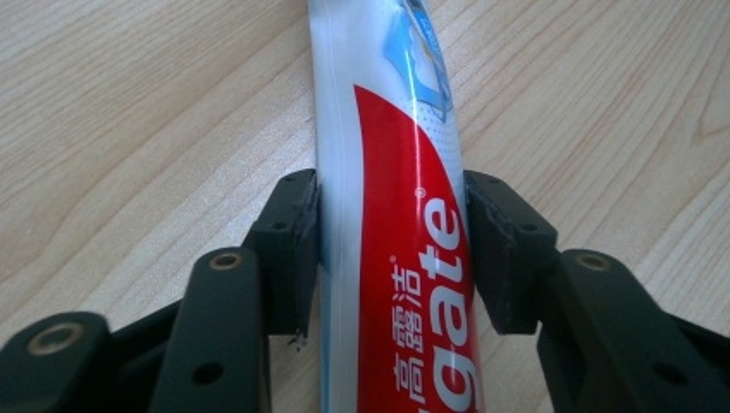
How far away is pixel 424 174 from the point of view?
8.3 centimetres

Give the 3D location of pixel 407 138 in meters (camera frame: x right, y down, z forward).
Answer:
(0.009, -0.015, 0.084)

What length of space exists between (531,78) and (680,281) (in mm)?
85

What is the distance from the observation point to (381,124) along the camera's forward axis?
0.088 metres

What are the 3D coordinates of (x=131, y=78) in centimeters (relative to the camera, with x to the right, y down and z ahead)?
(-7.6, -4.2, 12.1)

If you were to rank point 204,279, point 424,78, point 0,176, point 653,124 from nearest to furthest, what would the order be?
point 204,279, point 424,78, point 0,176, point 653,124

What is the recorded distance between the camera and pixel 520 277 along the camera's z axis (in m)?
0.075

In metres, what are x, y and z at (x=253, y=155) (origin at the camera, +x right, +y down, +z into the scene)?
(-0.036, -0.016, 0.120)

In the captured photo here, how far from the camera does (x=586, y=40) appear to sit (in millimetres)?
140

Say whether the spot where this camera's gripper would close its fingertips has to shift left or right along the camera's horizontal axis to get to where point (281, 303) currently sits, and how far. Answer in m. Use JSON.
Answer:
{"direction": "left", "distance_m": 0.027}

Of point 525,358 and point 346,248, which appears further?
point 525,358

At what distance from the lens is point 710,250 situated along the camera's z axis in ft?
0.412

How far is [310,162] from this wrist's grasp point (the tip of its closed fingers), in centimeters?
3.3

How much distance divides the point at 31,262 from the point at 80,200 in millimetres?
21

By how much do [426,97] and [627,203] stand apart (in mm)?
89

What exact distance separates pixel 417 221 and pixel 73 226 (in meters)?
0.103

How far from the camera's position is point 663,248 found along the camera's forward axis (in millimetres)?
124

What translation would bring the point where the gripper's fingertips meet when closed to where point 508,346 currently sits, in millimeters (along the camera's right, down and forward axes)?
(34, 41, 2)

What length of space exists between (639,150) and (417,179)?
100mm

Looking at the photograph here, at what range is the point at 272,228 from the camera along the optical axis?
0.253ft

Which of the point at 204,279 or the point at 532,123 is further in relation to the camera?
the point at 532,123

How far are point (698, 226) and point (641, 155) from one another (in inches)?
1.18

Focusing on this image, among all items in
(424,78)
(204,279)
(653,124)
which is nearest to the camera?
(204,279)

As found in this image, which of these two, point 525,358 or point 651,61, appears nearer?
point 525,358

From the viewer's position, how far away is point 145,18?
0.126 metres

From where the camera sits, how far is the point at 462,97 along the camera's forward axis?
130 millimetres

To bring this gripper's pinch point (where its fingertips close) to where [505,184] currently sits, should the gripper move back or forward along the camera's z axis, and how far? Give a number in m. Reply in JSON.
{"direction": "back", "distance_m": 0.019}
